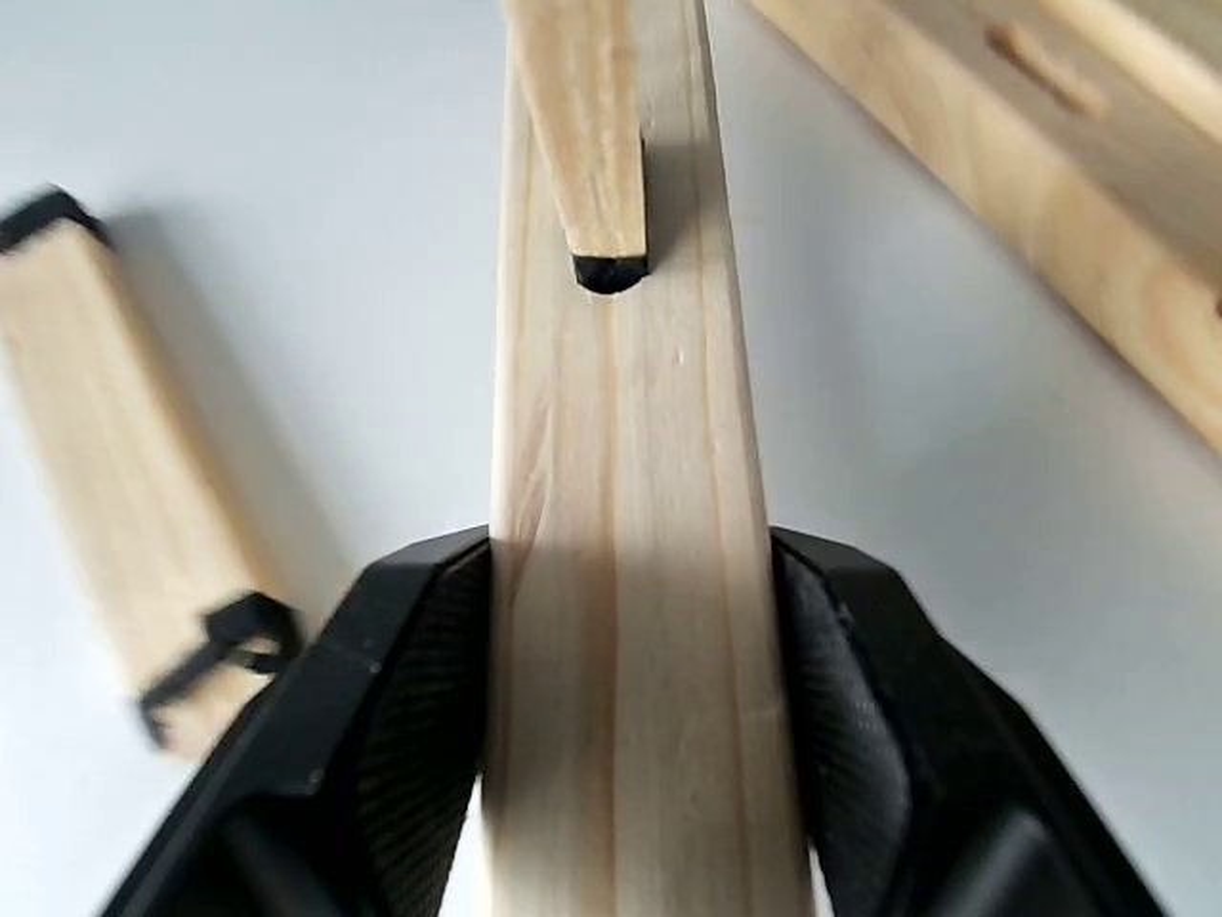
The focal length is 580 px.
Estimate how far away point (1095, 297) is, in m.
0.128
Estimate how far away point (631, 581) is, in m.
0.080
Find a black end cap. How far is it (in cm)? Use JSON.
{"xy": [604, 276], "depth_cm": 9.4}
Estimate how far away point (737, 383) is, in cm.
8.9
